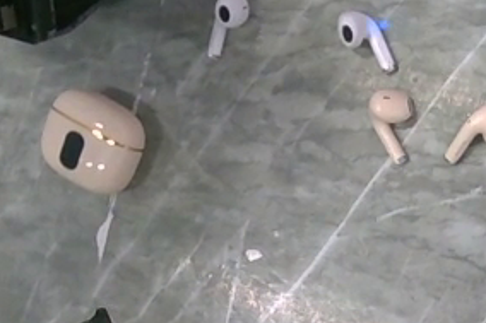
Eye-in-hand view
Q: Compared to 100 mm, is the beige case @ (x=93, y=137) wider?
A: nope
